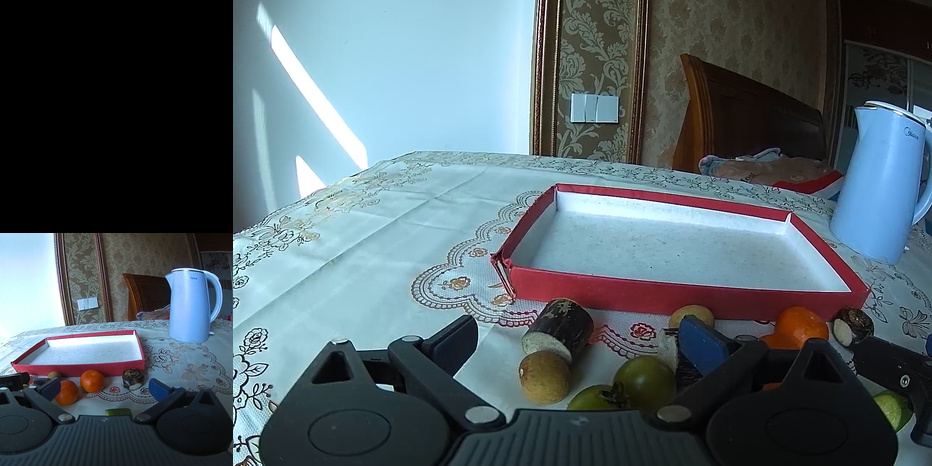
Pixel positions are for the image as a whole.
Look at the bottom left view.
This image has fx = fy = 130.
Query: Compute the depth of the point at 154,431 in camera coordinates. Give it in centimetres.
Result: 4.9 cm, roughly.
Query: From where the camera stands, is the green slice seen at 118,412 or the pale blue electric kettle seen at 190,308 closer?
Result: Looks like the green slice.
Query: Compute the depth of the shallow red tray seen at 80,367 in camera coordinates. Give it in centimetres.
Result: Maybe 25.1 cm.
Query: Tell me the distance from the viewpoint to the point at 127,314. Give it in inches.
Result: Close to 53.3 in.
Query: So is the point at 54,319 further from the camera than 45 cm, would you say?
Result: Yes.
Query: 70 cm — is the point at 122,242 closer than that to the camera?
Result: No.
